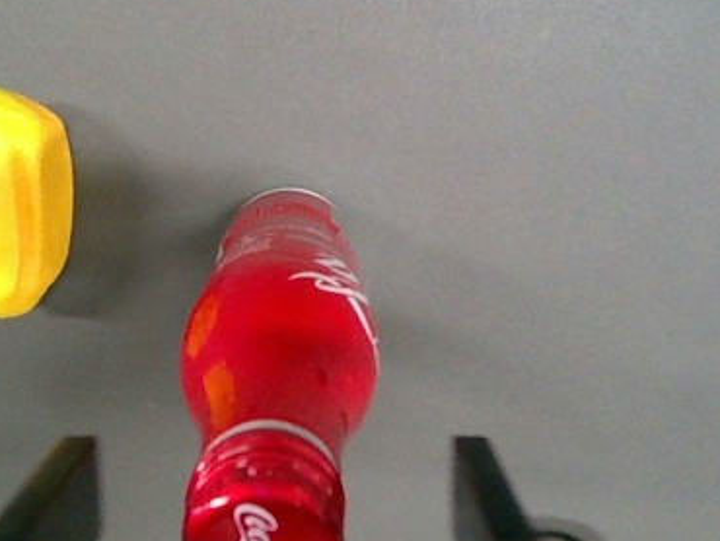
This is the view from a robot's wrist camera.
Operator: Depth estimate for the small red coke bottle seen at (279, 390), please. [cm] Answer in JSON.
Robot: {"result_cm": 14.4}
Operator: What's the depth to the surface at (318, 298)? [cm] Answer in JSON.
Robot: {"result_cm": 17.4}
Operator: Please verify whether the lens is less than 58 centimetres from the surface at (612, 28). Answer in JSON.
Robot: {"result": true}
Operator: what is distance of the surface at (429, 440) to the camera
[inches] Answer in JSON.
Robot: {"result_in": 12.6}
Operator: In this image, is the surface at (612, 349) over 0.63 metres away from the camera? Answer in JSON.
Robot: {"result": false}
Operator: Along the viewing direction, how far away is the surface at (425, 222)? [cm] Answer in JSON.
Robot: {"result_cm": 29.3}
